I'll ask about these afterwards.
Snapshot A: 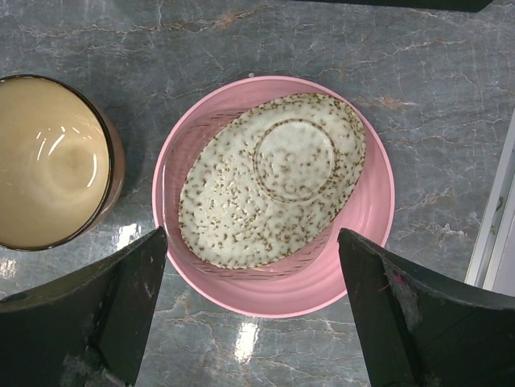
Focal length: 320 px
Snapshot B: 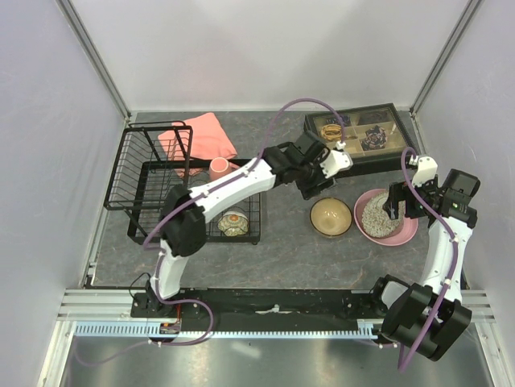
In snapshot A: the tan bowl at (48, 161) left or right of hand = left
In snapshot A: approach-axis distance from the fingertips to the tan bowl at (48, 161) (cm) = 12.6
